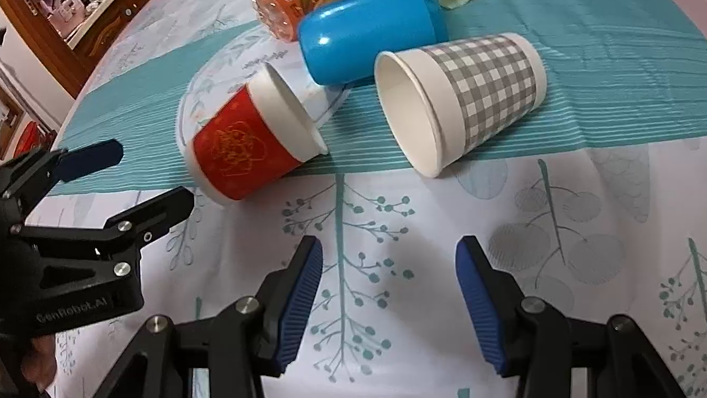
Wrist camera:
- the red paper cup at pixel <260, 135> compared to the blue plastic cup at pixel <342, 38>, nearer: the red paper cup
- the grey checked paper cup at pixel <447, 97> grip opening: 5.8 cm
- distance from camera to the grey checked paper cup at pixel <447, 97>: 14.4 cm
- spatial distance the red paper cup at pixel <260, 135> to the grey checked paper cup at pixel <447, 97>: 10.0 cm
